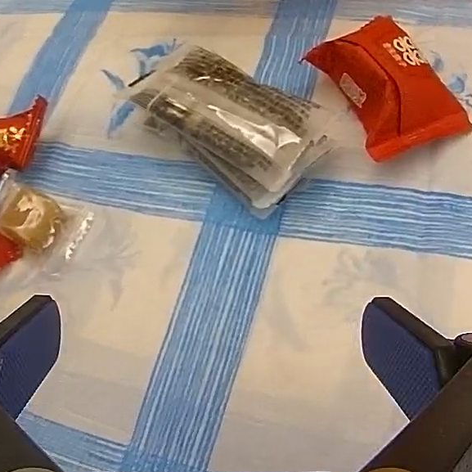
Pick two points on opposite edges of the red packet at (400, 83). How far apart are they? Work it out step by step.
Actual size ≈ 3.6 cm
Edges: (355, 115), (429, 63)
Apparent size = sqrt((429 - 355)^2 + (115 - 63)^2) = 90 px
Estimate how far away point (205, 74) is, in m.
0.246
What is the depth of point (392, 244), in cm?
20.6
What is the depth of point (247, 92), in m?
0.235
